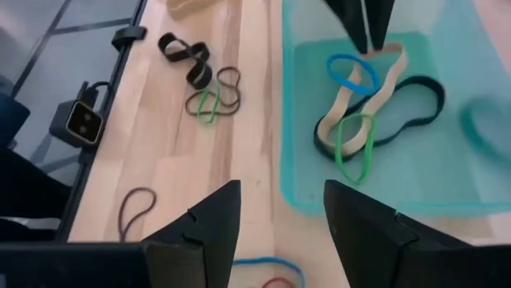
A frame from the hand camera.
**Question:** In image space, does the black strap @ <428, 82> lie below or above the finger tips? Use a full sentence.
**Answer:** The black strap @ <428, 82> appears above the finger tips in the picture.

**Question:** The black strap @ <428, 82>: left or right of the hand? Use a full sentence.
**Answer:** Aligning the TCP with the black strap @ <428, 82> requires a shift to the right.

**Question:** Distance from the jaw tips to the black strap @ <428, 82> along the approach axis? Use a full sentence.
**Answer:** The axial distance from the jaws to the black strap @ <428, 82> is 7.7 inches.

